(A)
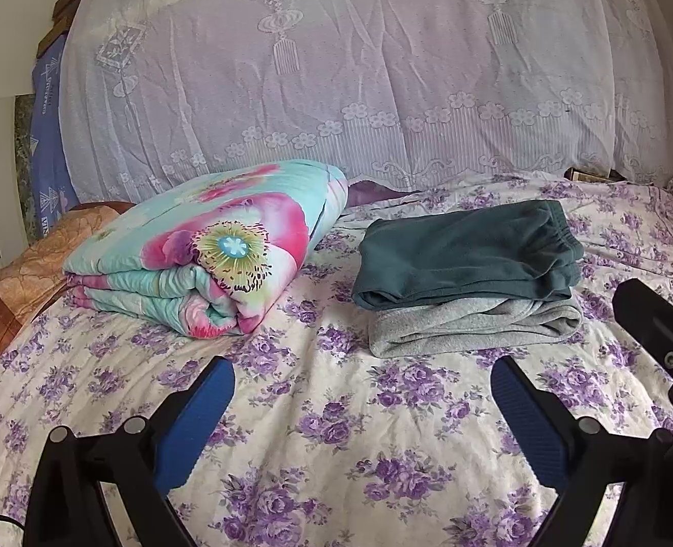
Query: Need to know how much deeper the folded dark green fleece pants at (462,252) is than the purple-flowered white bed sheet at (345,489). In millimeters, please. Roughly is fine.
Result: Estimated 153 millimeters.
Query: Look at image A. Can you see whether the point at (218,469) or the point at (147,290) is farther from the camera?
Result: It would be the point at (147,290).
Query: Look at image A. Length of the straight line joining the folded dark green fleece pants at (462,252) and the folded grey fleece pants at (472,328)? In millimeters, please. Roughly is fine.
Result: 89 millimeters
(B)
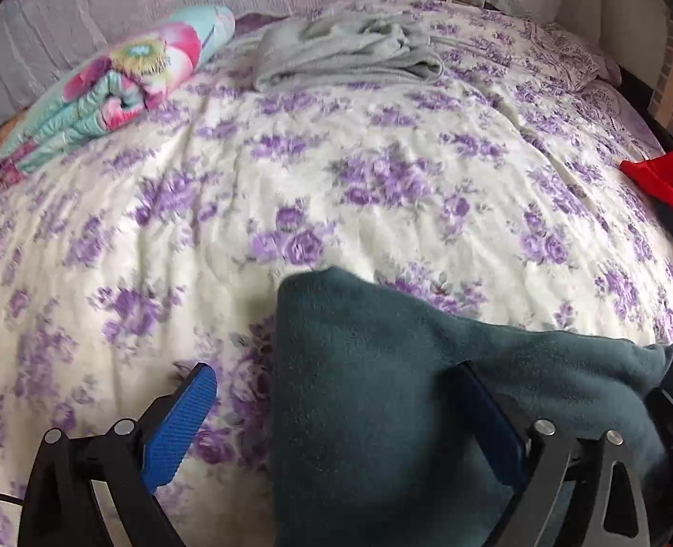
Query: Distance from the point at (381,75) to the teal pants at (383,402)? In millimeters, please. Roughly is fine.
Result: Straight line: 362 millimeters.
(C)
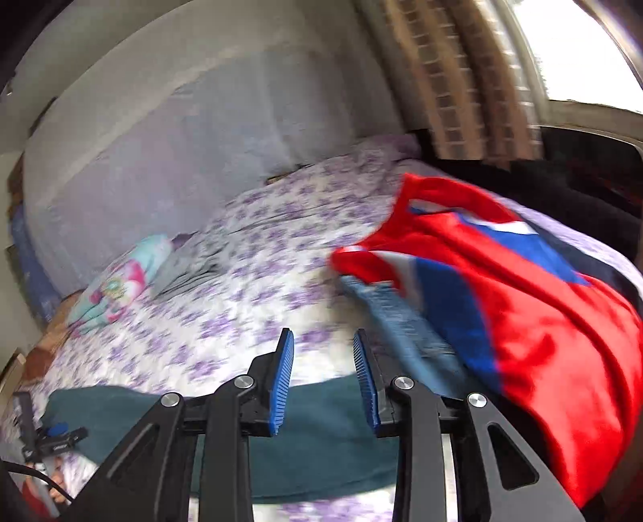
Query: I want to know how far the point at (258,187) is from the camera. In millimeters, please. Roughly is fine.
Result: Maybe 820 millimeters.
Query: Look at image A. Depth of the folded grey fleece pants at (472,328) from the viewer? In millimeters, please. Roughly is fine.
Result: About 296 millimeters.
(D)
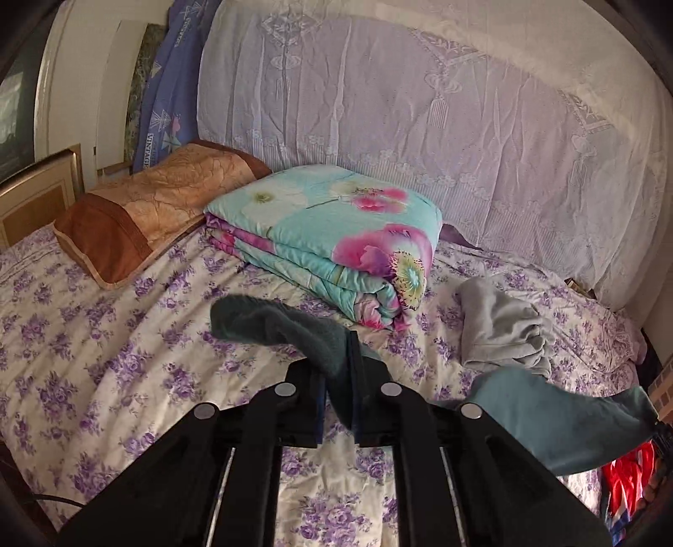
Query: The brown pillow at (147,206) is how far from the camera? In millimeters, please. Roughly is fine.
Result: Maybe 407 millimeters.
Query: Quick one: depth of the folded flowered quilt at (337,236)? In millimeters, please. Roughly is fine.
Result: I'd estimate 424 millimeters.
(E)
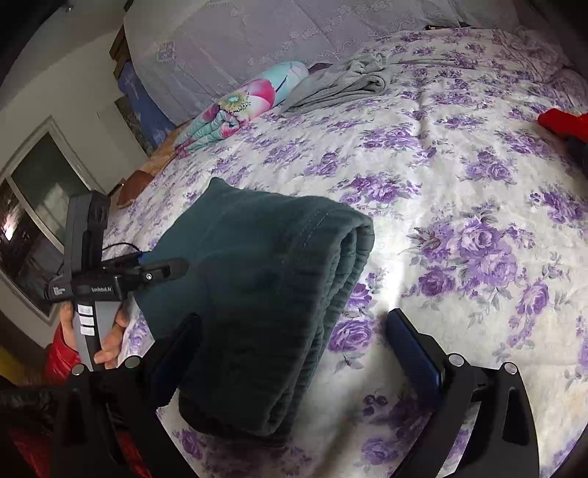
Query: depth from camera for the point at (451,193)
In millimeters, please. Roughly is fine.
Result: Somewhere near 131 millimeters.
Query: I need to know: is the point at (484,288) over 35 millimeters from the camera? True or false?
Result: True.
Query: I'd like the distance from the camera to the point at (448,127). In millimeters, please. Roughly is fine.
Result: Maybe 183 millimeters.
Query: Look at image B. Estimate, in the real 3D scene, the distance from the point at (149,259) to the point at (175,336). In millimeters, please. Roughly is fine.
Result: Somewhere around 60 millimeters.
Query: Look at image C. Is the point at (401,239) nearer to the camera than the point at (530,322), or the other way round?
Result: I'd say the point at (530,322).
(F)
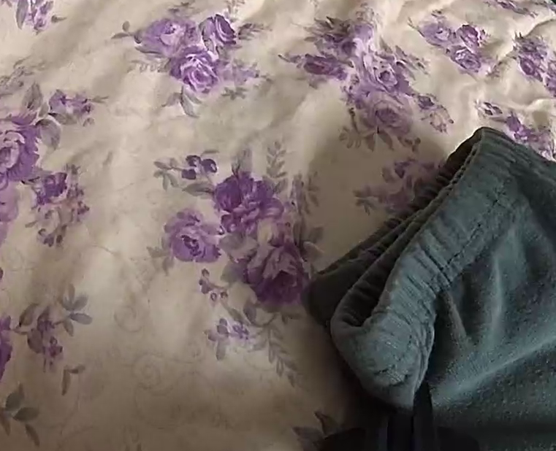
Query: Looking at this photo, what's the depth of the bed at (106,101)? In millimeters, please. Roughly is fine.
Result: The bed at (106,101) sits about 135 millimeters away.
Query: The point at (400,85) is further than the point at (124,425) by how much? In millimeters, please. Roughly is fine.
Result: About 101 millimeters further away.
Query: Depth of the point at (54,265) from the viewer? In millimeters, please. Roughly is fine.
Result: Around 104 millimeters.
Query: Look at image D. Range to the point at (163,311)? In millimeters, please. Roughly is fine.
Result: Roughly 328 millimeters.
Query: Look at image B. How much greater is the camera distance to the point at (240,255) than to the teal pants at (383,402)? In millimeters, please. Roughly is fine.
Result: by 64 millimeters
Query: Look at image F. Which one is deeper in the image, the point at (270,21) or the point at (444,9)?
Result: That would be the point at (444,9).
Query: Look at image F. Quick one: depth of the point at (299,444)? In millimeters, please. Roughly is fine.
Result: It's 100 millimeters away.
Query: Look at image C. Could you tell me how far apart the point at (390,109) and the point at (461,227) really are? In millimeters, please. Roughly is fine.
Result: Estimated: 731 millimeters.
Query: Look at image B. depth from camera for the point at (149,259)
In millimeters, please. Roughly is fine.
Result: 157 millimeters.
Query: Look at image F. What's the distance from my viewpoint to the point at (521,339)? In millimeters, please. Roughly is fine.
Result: I'd say 103 millimeters.
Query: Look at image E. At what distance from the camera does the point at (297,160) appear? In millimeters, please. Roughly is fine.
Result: Somewhere near 264 millimeters.
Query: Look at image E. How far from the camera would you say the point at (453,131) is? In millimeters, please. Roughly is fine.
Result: 174 millimeters from the camera.
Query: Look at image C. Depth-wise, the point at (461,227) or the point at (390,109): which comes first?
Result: The point at (461,227) is closer.
